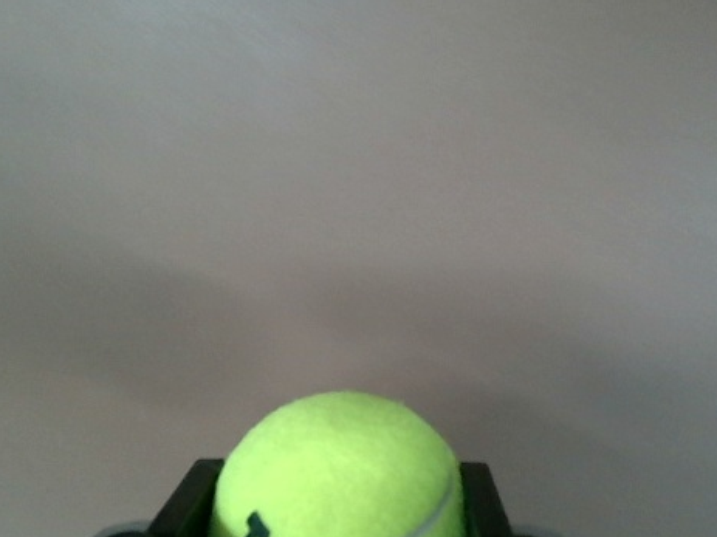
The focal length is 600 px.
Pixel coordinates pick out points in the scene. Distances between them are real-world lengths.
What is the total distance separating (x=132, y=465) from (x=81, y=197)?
0.433ft

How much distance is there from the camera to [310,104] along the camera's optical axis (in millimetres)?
273

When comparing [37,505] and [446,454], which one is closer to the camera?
[446,454]

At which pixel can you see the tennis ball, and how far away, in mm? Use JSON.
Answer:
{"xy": [336, 520], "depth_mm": 125}

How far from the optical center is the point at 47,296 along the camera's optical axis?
0.937 feet

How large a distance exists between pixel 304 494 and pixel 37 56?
0.802 feet

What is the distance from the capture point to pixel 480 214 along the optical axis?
277mm

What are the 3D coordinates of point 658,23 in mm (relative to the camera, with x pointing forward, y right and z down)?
(263, 136, -111)

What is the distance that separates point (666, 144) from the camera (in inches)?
10.57

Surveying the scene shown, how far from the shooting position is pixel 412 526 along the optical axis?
0.413ft

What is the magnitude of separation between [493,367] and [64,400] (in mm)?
208

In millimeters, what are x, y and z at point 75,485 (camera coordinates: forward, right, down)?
(302, -141, 108)

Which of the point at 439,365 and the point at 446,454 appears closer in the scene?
the point at 446,454

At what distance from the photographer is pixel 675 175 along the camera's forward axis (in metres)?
0.269

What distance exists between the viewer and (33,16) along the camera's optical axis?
0.274 metres

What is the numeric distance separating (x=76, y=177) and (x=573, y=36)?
0.234 meters

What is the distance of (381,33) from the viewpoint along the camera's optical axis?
0.886 ft

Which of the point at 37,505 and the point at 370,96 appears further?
the point at 37,505
